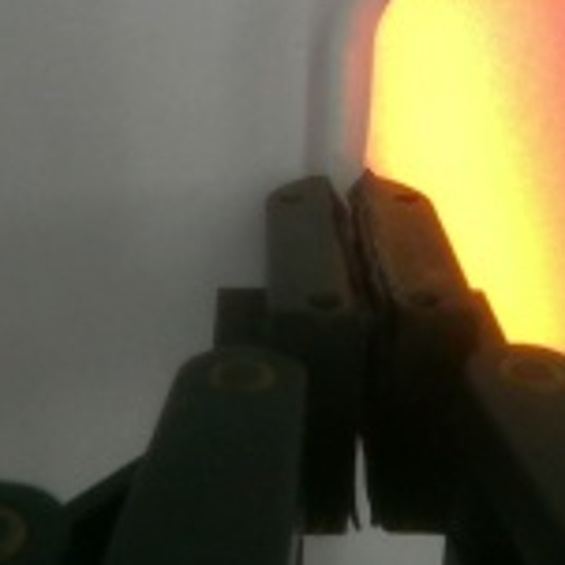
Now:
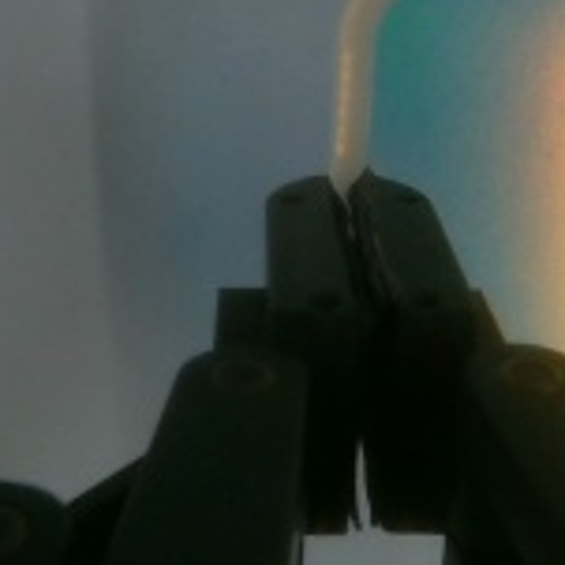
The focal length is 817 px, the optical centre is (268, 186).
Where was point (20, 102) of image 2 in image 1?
[105, 61]
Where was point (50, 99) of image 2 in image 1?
[144, 55]
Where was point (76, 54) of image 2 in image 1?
out of view
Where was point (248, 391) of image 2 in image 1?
on the gripper
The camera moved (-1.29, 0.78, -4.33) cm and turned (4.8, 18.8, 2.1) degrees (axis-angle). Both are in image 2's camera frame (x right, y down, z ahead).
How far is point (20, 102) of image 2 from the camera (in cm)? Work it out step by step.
Match in image 1: (105, 61)
Lens distortion: small
Without the rotation = (105, 61) rotated by (-4.8, -18.8, -2.1) degrees = (-206, 131)
Disparity in x = -206 - 20 = -226 px
Pixels from centre = -206 - 268 = -474 px
Depth = (focal length · move right - pixels from centre · move ahead) / disparity = (817 · (-1.29) - (-474) · (-4.33)) / (-226) = (-1053.93 - 2052.42) / (-226) = -3106.35 / (-226) = 13.7 cm
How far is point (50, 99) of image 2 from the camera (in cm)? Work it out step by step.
Match in image 1: (144, 55)
Lens distortion: small
Without the rotation = (144, 55) rotated by (-4.8, -18.8, -2.1) degrees = (-157, 125)
Disparity in x = -157 - 50 = -207 px
Pixels from centre = -157 - 268 = -425 px
Depth = (focal length · move right - pixels from centre · move ahead) / disparity = (817 · (-1.29) - (-425) · (-4.33)) / (-207) = (-1053.93 - 1840.25) / (-207) = -2894.18 / (-207) = 14.0 cm
